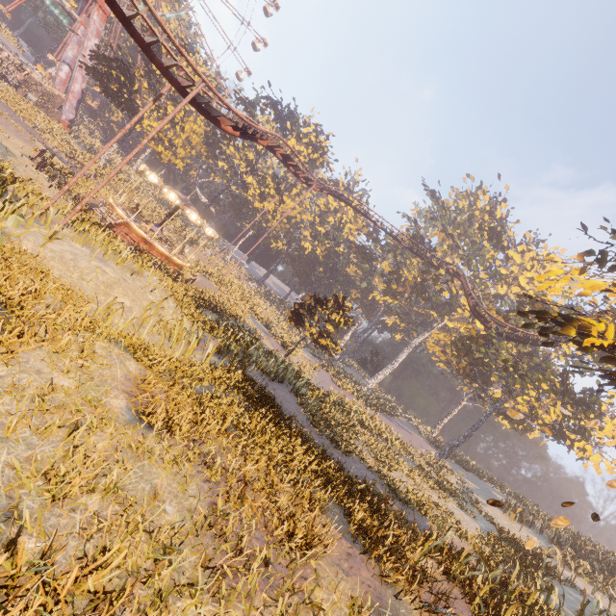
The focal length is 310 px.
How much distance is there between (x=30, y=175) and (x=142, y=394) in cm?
1942

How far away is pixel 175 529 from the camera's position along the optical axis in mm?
4180

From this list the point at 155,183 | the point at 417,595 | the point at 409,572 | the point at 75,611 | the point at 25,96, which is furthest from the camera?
the point at 25,96

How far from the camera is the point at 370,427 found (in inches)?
878

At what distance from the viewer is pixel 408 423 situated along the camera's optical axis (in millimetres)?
45281

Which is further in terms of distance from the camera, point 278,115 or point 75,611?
point 278,115

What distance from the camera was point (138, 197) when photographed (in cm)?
4447

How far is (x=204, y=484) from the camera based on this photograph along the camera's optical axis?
5.65 m

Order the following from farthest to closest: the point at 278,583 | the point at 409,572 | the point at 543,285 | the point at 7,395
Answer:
the point at 543,285 → the point at 409,572 → the point at 7,395 → the point at 278,583

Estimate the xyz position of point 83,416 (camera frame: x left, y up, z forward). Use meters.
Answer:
(3.92, -1.89, 5.37)

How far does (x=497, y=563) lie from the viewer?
10039mm

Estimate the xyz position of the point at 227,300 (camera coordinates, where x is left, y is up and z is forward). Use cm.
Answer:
(745, 67, 2855)

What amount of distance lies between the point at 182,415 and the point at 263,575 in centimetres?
430

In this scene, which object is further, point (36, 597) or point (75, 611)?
point (75, 611)

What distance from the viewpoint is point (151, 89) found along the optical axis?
131 feet

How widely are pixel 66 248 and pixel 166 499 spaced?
41.8ft

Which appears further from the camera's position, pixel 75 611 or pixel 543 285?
pixel 543 285

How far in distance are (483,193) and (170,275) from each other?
52942 mm

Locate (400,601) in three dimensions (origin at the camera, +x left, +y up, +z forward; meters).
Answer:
(-1.80, -5.66, 5.95)

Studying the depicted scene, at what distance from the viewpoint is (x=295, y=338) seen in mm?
44250

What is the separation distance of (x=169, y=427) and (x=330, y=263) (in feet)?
213

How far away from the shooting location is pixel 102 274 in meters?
13.4

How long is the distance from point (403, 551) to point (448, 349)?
42.0 meters
